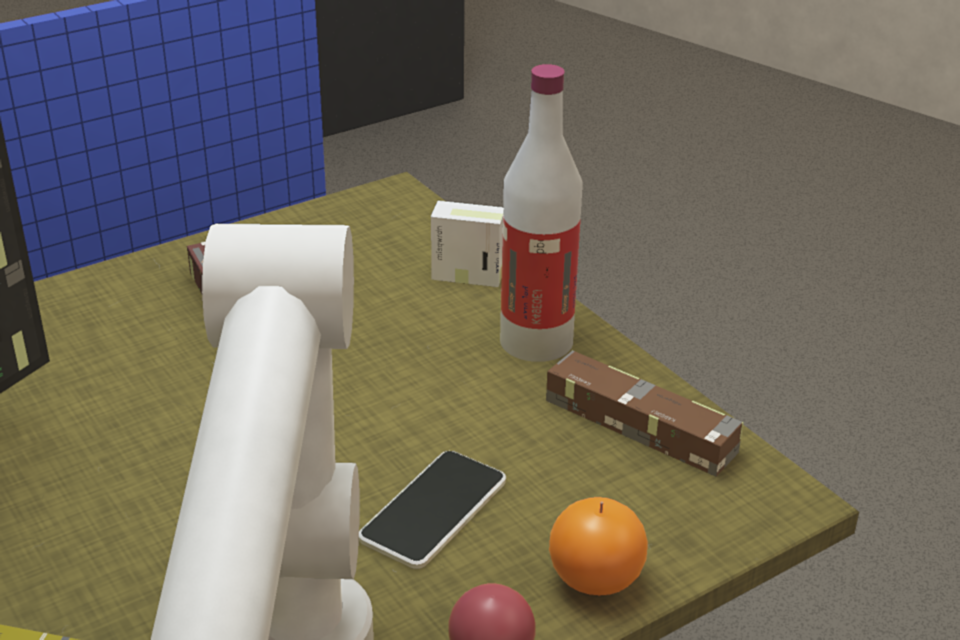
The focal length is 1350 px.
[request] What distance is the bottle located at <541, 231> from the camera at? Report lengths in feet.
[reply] around 4.2 feet
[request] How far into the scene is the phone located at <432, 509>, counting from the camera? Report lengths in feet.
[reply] around 3.9 feet
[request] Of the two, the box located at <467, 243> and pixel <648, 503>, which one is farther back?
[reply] the box located at <467, 243>
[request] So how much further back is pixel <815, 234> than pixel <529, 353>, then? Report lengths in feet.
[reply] around 4.8 feet
